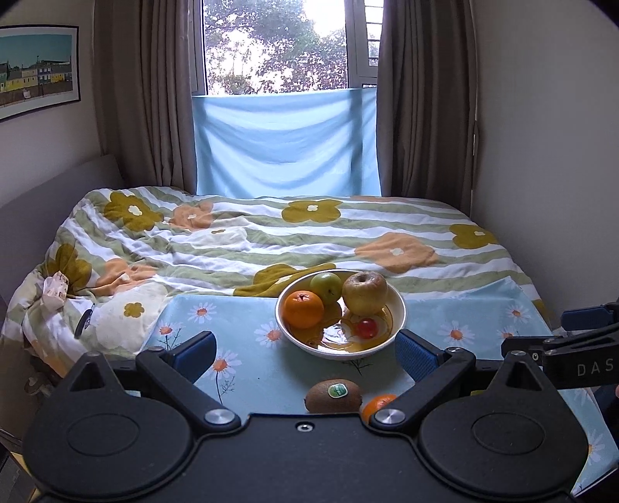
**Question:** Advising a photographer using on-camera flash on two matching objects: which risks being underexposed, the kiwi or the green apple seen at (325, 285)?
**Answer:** the green apple

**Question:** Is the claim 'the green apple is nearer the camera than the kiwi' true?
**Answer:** no

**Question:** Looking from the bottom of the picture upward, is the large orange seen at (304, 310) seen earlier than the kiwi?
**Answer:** no

